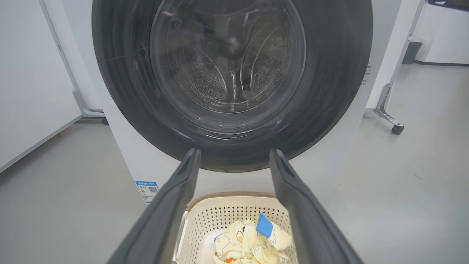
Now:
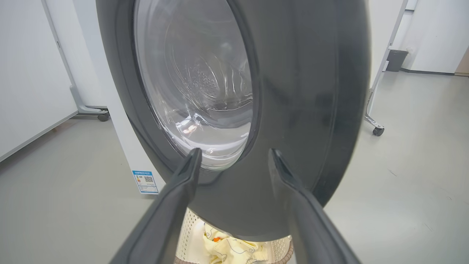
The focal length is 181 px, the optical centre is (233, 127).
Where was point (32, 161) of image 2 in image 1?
[36, 169]
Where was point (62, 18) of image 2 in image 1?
[61, 20]
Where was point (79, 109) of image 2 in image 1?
[83, 113]
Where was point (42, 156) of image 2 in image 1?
[46, 163]
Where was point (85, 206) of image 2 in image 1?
[88, 218]
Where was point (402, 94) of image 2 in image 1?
[418, 87]
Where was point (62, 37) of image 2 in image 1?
[62, 40]
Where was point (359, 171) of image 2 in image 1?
[380, 174]
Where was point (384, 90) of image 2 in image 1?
[400, 84]
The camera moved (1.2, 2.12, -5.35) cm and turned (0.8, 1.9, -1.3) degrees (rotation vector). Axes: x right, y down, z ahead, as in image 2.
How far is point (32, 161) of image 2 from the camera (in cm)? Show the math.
Match in image 1: (36, 169)
Lens distortion: too large to triangulate
Estimated depth ≈ 81.2 cm
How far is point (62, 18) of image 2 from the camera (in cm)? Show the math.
Match in image 1: (61, 20)
Lens distortion: too large to triangulate
Estimated depth ≈ 89.4 cm
